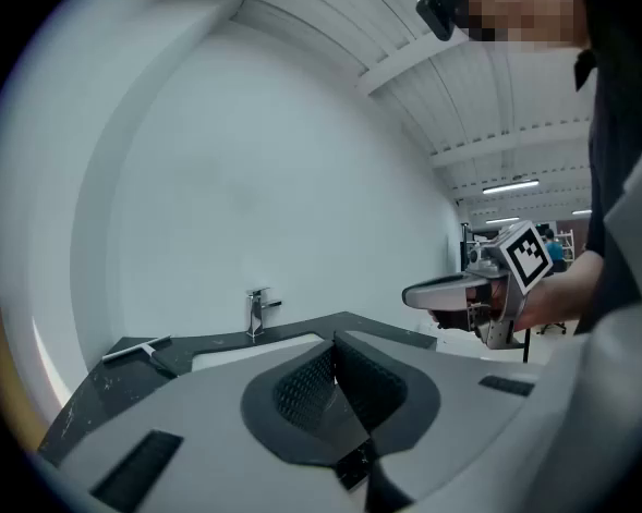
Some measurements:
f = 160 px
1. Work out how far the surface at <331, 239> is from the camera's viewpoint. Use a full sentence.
The range from the camera to the surface at <331, 239> is 0.816m.
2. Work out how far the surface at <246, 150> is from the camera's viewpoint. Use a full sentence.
Seen from the camera, the surface at <246, 150> lies at a depth of 0.572m.
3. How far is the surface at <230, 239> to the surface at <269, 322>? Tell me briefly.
Straight-line distance, the surface at <230, 239> to the surface at <269, 322>: 0.368m.
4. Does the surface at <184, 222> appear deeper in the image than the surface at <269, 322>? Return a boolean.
False
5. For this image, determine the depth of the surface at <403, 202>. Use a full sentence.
From the viewpoint of this photo, the surface at <403, 202> is 1.203m away.
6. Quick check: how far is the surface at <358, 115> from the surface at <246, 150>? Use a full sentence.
The distance of the surface at <358, 115> from the surface at <246, 150> is about 0.861m.
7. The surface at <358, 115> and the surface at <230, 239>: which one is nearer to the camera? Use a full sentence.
Looking at the surface at <358, 115> and the surface at <230, 239>, the camera sits closer to the surface at <230, 239>.
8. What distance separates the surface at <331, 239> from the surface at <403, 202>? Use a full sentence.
The distance separating the surface at <331, 239> and the surface at <403, 202> is roughly 0.811m.
